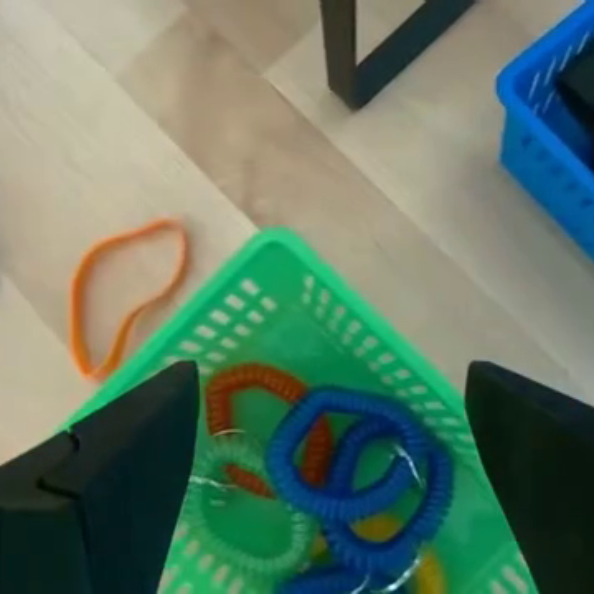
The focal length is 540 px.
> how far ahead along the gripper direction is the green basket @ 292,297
Approx. 96 mm
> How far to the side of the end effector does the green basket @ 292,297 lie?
Left by 10 mm
